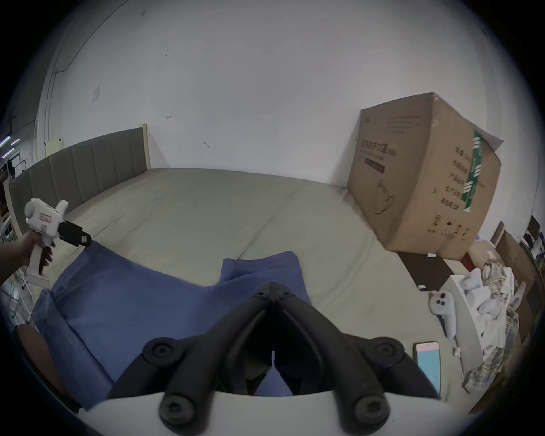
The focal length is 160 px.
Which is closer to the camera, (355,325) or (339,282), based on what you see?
(355,325)

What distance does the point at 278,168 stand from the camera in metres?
0.954

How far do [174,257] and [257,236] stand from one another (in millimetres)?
222

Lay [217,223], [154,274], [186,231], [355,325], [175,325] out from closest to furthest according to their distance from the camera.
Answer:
[175,325], [355,325], [154,274], [186,231], [217,223]

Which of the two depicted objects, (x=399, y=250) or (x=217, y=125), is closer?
(x=399, y=250)

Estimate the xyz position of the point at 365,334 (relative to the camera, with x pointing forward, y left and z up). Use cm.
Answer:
(20.8, -16.6, -20.8)

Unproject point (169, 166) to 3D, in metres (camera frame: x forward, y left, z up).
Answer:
(1.035, 0.793, 0.398)

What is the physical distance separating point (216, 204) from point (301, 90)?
0.765 meters

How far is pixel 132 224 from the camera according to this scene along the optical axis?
409 millimetres

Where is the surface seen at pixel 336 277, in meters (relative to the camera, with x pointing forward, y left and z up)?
(0.328, -0.143, -0.132)

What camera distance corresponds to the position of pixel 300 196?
702mm

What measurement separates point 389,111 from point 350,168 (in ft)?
1.550

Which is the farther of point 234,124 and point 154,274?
point 234,124

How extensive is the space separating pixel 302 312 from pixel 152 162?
1465 mm

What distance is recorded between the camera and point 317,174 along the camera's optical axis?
939 millimetres

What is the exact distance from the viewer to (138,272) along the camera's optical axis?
26.5cm

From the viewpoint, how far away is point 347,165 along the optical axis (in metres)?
0.881

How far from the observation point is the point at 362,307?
0.850 ft

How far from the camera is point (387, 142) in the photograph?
46.2 centimetres

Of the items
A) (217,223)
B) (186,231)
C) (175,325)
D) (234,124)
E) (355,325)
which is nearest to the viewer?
(175,325)

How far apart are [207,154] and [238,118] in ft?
1.041

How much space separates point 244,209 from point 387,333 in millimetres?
535

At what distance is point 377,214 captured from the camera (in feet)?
1.711
